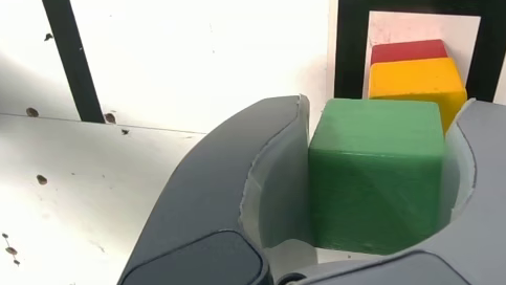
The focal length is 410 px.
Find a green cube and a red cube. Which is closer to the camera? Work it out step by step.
Green cube: at (376, 175), depth ≈ 11.8 cm
Red cube: at (407, 51), depth ≈ 21.9 cm
Compare the depths: 11.8 < 21.9
Closer to the camera: green cube
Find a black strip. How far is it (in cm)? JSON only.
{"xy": [53, 1], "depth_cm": 26.0}
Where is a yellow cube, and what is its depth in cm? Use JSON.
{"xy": [419, 82], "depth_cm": 17.7}
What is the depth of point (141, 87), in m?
0.28
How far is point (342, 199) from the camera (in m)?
0.12
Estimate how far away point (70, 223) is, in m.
0.37
